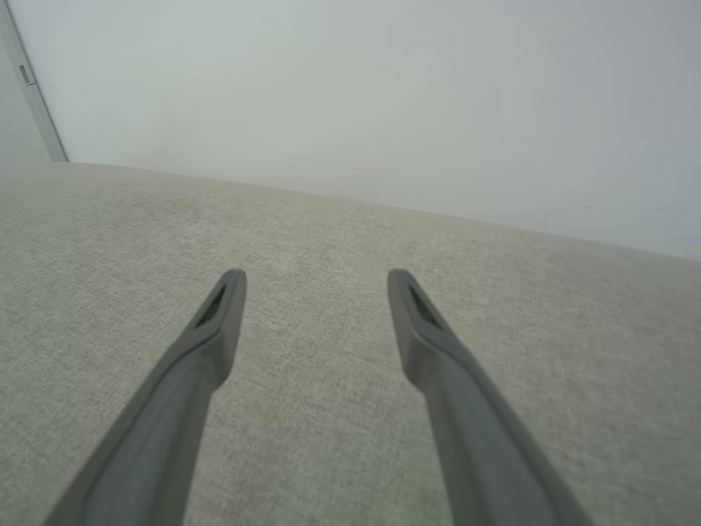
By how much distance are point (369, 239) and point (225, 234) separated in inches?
4.32

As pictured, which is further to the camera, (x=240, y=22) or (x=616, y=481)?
(x=240, y=22)

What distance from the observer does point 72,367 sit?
0.15 meters

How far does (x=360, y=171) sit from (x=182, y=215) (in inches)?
10.95

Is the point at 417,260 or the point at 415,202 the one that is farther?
the point at 415,202

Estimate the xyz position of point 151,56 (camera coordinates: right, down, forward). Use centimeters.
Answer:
(-31.7, -33.1, 52.7)

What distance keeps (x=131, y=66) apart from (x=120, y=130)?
0.13 meters

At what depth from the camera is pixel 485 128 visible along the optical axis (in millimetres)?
430

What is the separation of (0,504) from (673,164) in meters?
0.57

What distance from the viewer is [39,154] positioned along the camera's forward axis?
66.5cm

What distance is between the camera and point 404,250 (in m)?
0.26

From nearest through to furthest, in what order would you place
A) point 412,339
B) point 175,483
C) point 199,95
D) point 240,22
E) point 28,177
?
point 175,483
point 412,339
point 28,177
point 240,22
point 199,95

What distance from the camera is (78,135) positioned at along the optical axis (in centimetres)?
67.3

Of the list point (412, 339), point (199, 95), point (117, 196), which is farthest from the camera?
point (199, 95)

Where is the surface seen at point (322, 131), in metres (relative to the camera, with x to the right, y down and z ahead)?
(-0.040, -0.185, 0.496)

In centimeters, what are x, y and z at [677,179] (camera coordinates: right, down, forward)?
(34.2, -8.8, 39.4)

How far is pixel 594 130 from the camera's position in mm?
397

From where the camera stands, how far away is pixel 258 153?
1.800ft

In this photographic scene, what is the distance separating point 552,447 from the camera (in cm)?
13.8

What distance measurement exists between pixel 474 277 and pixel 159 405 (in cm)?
20.1

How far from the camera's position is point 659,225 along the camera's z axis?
1.380 feet

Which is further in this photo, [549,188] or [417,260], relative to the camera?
[549,188]

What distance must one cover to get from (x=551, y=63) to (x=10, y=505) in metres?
0.52
